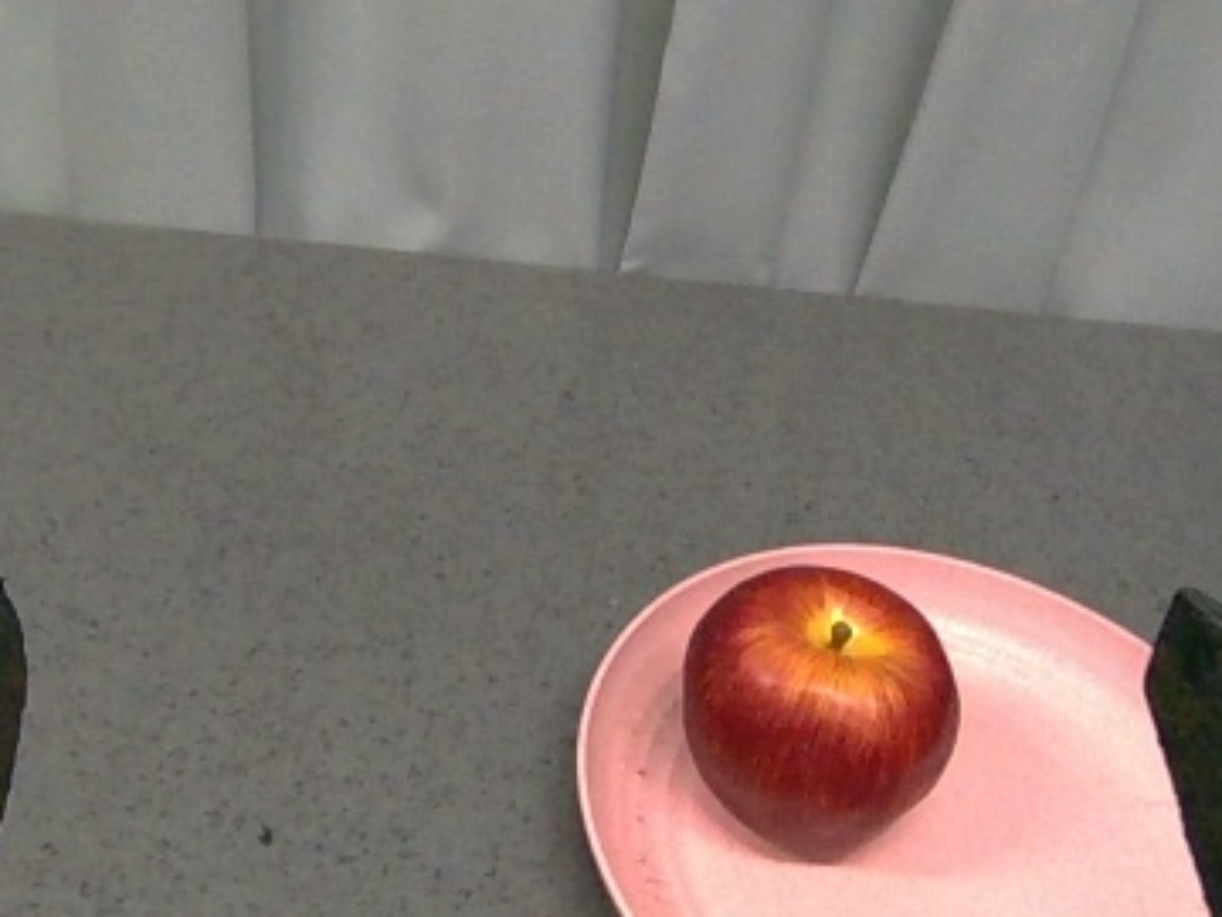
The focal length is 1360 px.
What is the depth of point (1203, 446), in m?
0.632
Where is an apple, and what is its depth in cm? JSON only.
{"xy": [816, 670], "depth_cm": 38.4}
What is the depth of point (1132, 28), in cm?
63.6
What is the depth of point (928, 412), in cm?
64.2
